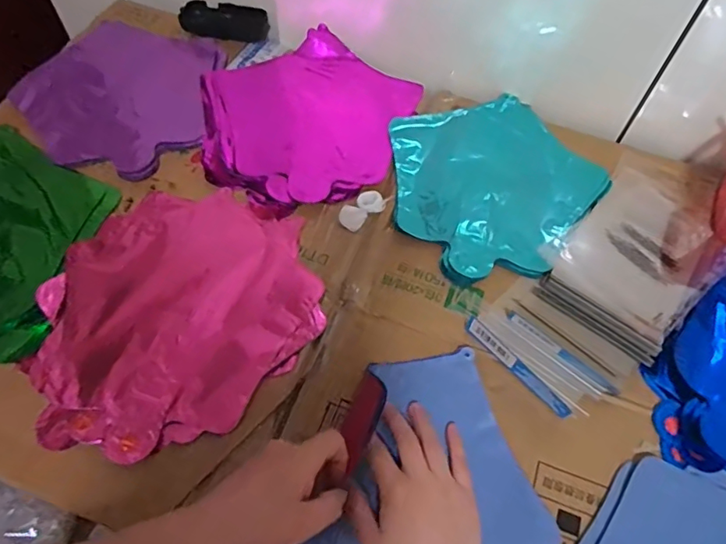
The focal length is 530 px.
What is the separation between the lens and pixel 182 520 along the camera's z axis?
349 mm

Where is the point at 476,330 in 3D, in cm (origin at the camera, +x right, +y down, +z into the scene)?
(10.2, 5.3, 48.2)

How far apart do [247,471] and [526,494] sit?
0.22 metres

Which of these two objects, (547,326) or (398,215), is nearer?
(547,326)

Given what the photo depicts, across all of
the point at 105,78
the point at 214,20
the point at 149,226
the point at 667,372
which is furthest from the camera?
the point at 214,20

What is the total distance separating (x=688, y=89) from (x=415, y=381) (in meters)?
0.46

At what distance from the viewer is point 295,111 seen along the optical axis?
634mm

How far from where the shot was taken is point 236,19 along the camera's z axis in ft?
2.34

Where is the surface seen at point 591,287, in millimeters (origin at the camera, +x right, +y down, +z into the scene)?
(221, 15, 514)

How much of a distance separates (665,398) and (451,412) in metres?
0.19

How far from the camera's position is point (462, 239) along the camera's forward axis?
0.55 meters

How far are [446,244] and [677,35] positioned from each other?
12.63 inches

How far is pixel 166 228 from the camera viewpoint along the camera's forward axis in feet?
1.77

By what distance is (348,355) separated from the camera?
0.49m

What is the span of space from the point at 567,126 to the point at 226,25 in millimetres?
465

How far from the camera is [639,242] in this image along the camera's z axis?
0.55 m

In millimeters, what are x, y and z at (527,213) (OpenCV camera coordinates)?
(174, -61, 563)

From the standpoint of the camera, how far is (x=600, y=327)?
1.645 ft

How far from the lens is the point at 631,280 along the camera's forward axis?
52.5 cm

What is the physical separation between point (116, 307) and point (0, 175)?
0.719 feet

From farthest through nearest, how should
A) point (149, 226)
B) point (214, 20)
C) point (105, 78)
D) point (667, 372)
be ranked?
point (214, 20), point (105, 78), point (149, 226), point (667, 372)

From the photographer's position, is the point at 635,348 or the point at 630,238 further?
the point at 630,238

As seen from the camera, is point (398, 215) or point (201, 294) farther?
point (398, 215)
